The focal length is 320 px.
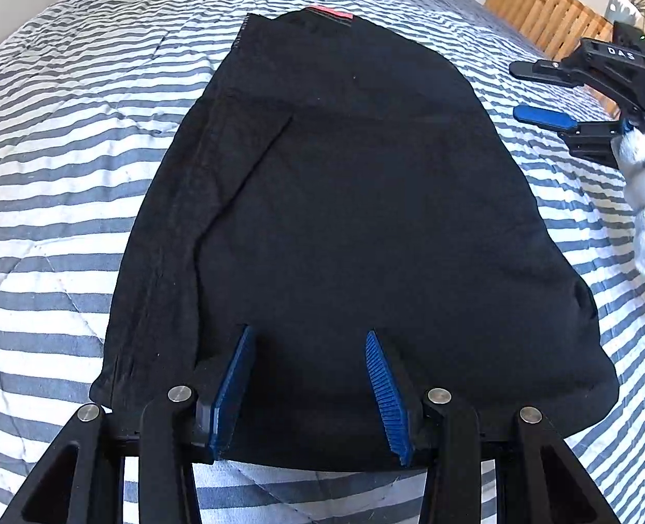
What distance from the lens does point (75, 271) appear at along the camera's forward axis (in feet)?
0.44

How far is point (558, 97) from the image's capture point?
434 millimetres

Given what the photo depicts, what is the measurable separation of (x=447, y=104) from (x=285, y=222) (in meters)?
0.18

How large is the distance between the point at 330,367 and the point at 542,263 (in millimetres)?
150

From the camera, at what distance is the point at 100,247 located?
14.2 centimetres

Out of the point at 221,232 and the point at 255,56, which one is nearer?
the point at 221,232

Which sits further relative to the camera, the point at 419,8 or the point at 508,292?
the point at 419,8

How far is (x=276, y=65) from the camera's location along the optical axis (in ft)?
0.61

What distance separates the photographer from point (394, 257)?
154 millimetres

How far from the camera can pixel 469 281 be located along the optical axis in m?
0.16

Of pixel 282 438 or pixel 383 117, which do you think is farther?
pixel 383 117

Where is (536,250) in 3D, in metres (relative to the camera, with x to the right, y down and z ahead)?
(0.141, -0.006, 0.174)

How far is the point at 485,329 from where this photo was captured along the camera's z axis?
146 mm

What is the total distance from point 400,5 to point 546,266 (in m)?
0.59

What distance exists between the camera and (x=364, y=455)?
11.7 cm

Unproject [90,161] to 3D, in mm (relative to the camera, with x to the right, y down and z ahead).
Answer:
(-154, -66, 164)

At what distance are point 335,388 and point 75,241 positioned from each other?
6.21 inches
